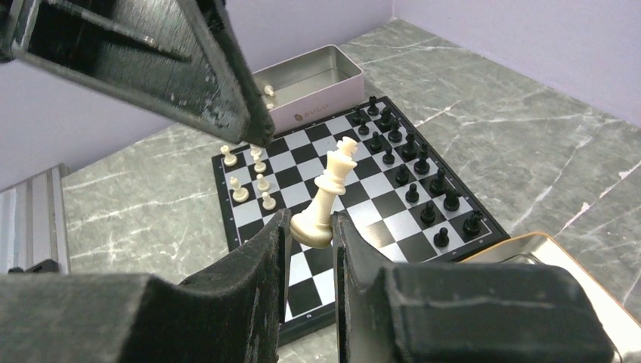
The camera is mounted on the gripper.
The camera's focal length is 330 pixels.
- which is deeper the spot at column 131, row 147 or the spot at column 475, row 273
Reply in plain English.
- Of the spot at column 131, row 147 and the spot at column 475, row 273, the more remote from the camera is the spot at column 131, row 147.
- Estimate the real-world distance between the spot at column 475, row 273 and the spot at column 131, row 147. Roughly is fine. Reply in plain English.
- The vector from the spot at column 475, row 273 to the spot at column 131, row 147 has a length of 616 millimeters.
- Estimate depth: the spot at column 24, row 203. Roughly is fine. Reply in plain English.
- The distance from the camera to the spot at column 24, row 203 is 488 millimeters.
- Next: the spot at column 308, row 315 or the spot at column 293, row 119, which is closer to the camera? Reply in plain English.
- Looking at the spot at column 308, row 315 and the spot at column 293, row 119, what sits nearer the lens is the spot at column 308, row 315.
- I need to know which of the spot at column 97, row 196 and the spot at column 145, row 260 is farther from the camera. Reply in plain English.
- Of the spot at column 97, row 196 and the spot at column 145, row 260, the more distant from the viewpoint is the spot at column 97, row 196.
